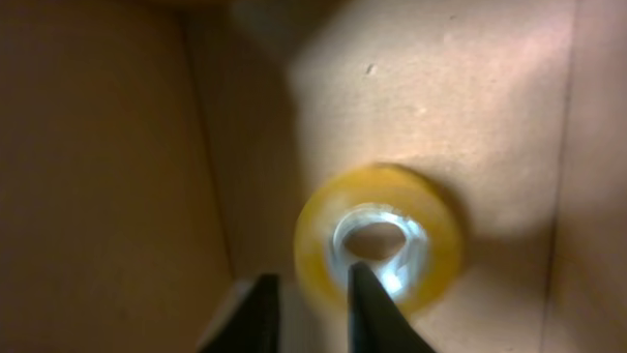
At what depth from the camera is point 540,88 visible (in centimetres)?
11.2

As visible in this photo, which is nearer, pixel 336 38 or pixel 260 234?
pixel 336 38

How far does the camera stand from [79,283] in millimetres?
76

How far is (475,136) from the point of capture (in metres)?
0.12

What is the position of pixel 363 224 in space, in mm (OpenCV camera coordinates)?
(19, 18, 131)

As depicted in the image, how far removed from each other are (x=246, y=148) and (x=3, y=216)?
81 millimetres

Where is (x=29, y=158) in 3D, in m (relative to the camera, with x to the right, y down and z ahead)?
(-0.058, -0.004, 0.067)

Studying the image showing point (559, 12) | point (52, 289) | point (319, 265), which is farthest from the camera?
point (319, 265)

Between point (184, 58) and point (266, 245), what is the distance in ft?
0.27

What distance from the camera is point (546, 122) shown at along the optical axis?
4.52 inches

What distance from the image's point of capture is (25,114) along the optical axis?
6.6cm

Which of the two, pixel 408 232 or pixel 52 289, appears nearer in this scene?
pixel 52 289

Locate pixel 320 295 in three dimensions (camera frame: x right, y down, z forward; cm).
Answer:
(0.3, 5.0, 14.1)

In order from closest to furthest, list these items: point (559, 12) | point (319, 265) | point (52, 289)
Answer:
1. point (52, 289)
2. point (559, 12)
3. point (319, 265)

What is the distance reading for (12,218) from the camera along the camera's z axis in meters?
0.06

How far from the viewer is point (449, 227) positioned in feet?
0.42

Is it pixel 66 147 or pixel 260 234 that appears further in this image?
pixel 260 234

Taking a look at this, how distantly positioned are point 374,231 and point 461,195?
36 millimetres

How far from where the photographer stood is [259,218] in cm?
14.3

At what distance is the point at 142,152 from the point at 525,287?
149 millimetres

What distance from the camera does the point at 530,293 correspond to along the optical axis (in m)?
0.14
